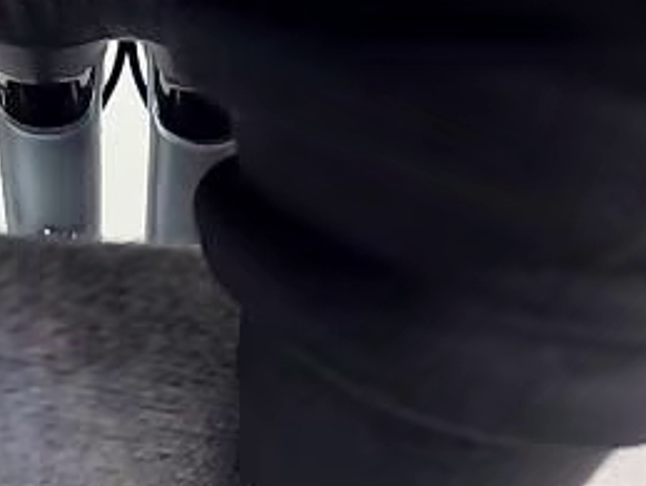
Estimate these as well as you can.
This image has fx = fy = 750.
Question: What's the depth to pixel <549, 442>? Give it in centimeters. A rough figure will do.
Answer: 6

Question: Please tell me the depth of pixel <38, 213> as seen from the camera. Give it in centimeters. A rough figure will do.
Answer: 15

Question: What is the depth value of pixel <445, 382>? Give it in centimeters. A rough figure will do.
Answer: 6

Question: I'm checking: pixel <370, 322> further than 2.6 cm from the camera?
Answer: yep

